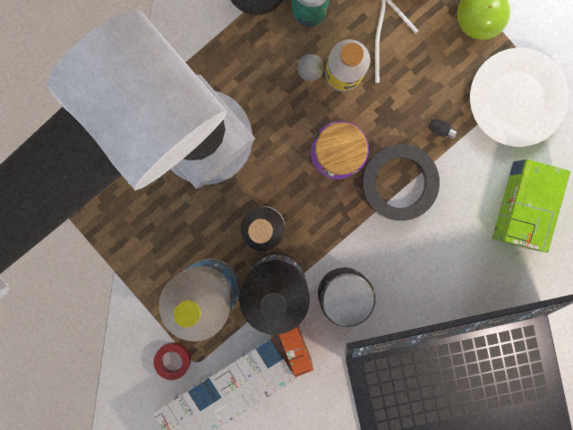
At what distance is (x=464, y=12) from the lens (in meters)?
1.211

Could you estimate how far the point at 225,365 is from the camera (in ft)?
4.007

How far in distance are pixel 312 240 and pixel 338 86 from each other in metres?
0.235

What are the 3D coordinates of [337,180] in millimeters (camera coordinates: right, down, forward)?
(78, -52, 1269)

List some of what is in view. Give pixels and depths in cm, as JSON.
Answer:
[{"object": "jar", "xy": [346, 296], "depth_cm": 117.4}, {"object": "plate", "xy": [519, 97], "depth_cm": 126.3}]

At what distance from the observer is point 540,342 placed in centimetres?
126.1

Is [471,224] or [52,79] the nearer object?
[52,79]

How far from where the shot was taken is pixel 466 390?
126.2cm

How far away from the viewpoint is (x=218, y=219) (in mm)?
1270

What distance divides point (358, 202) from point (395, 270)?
0.118 metres

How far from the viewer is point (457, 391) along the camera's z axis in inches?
49.69

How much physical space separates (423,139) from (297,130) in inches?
7.57

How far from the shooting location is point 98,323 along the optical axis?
6.758 ft

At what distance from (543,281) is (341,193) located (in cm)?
33.6

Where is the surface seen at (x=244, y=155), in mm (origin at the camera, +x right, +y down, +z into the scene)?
(-62, -88, 1233)

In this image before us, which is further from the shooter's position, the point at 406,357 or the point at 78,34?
the point at 78,34

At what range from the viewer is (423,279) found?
4.172 feet

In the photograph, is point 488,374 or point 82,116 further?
point 488,374
